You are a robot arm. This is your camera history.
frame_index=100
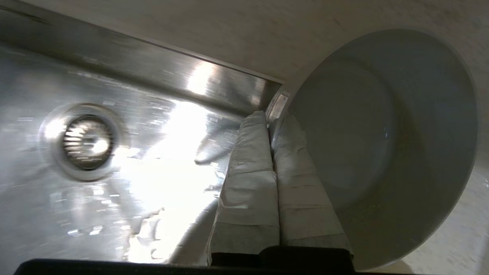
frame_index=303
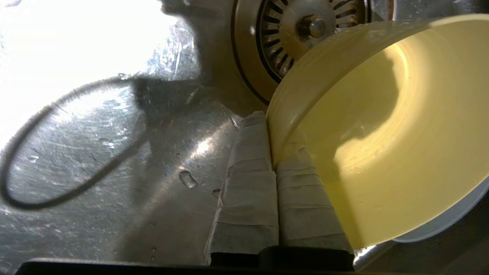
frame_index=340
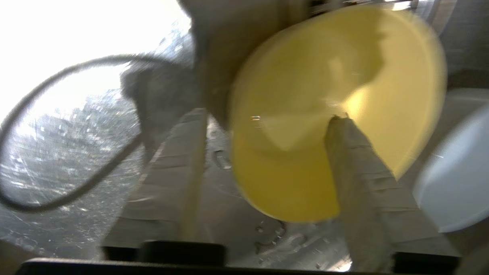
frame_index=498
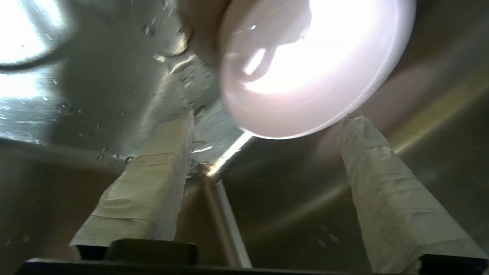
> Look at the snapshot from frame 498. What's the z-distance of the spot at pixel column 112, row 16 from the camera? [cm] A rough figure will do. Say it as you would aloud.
Sixteen centimetres.
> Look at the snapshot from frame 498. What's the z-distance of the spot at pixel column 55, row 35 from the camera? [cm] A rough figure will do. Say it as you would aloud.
Fifteen centimetres.
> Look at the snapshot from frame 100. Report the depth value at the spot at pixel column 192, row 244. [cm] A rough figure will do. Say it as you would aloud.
Forty centimetres.
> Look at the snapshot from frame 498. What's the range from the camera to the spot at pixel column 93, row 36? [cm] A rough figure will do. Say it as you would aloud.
Sixteen centimetres.
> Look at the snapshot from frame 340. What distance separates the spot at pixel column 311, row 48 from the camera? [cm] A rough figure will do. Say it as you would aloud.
Sixteen centimetres.
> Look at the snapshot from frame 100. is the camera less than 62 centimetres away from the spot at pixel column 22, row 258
Yes.
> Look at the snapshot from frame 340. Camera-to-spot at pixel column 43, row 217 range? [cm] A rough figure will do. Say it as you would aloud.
Seventeen centimetres.
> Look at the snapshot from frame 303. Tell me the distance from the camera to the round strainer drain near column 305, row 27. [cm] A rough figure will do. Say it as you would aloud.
Eighteen centimetres.
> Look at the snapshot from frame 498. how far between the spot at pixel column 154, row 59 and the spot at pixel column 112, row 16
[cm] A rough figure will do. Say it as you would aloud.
Four centimetres.
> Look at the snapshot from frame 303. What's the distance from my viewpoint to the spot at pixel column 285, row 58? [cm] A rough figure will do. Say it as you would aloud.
Eighteen centimetres.
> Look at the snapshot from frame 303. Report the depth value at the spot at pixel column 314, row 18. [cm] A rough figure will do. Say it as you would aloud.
Eighteen centimetres.
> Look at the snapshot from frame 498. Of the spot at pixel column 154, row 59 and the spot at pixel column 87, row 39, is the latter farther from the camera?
No.
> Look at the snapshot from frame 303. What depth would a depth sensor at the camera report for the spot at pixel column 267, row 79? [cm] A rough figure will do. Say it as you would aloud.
Nineteen centimetres.
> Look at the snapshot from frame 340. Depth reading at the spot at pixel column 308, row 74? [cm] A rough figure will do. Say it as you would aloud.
Seventeen centimetres.
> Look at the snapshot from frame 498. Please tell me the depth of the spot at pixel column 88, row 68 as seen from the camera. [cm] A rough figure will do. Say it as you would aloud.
Seventeen centimetres.
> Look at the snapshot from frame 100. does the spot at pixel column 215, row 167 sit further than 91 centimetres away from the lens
No.
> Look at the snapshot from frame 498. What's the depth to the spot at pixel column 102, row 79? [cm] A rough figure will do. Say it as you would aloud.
Eighteen centimetres.
